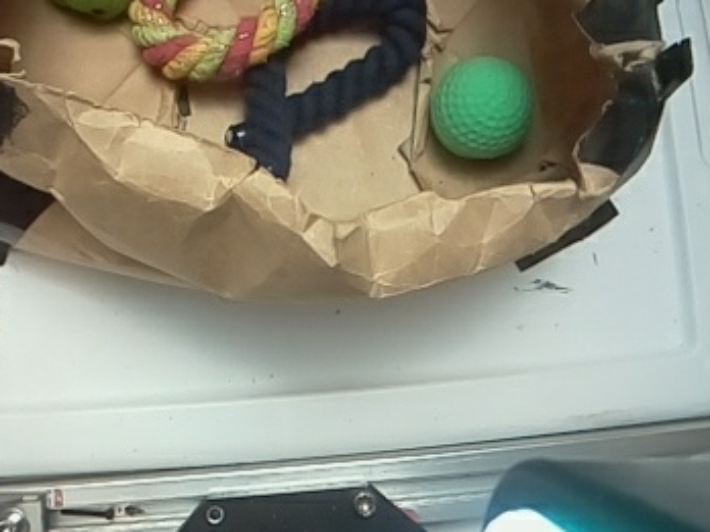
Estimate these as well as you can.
- From where this photo was taken, how far away is the white lid near (x=260, y=347) in meters? Roughly is fine.
= 0.28
- From where this photo was taken, how far away is the surface at (x=237, y=255) in meters? Roughly is fine.
= 0.19
- From where this photo was taken, how far away is the surface at (x=217, y=72) in meters? Roughly is fine.
= 0.26
- From where this photo was taken, how far away is the surface at (x=62, y=143) in meters? Roughly is fine.
= 0.17
- From where this photo was taken, how far away is the surface at (x=511, y=361) in meters? Roughly is fine.
= 0.30
